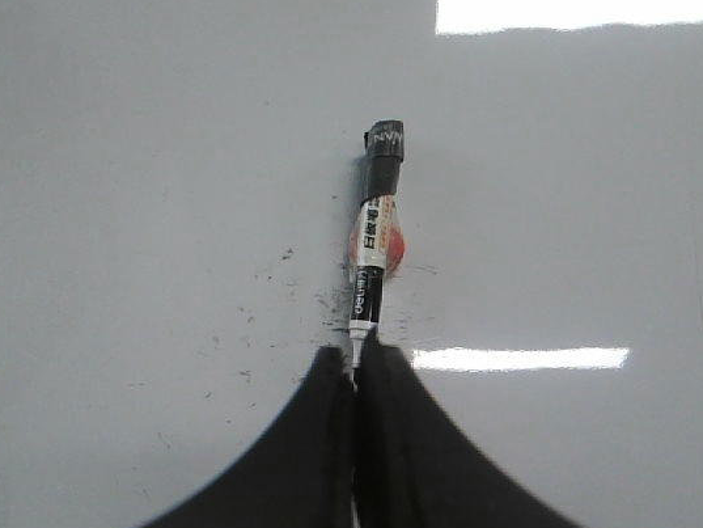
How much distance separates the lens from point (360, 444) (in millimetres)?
113

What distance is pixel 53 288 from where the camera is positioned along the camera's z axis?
0.35 m

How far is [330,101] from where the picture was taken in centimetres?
36.7

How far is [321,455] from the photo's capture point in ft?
0.27

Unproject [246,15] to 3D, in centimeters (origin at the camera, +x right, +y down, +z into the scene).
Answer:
(-6.2, -14.7, 37.8)

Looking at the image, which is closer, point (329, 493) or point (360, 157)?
point (329, 493)

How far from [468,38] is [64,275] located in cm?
26.3

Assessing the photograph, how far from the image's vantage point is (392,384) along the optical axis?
0.11 meters

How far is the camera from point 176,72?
14.71 inches

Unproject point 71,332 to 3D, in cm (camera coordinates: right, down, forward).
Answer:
(-14.8, 3.6, 34.6)

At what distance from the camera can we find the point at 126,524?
326mm

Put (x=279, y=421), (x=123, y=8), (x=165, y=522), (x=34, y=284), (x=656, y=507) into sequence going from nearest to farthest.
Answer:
(x=165, y=522) < (x=279, y=421) < (x=656, y=507) < (x=34, y=284) < (x=123, y=8)

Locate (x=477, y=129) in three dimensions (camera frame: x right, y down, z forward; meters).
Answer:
(0.071, -0.077, 0.362)

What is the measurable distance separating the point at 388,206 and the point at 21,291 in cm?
20.3

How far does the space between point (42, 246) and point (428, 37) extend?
0.25 metres

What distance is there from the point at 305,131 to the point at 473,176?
0.10m

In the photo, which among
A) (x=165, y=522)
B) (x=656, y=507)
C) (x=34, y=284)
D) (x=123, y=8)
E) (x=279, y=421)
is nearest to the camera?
(x=165, y=522)

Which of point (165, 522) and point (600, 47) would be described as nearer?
point (165, 522)

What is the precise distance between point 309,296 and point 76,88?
18.3cm

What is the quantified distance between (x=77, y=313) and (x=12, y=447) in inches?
2.87

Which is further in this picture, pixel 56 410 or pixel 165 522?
pixel 56 410

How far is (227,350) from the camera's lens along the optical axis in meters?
0.34

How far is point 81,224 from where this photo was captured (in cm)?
35.8
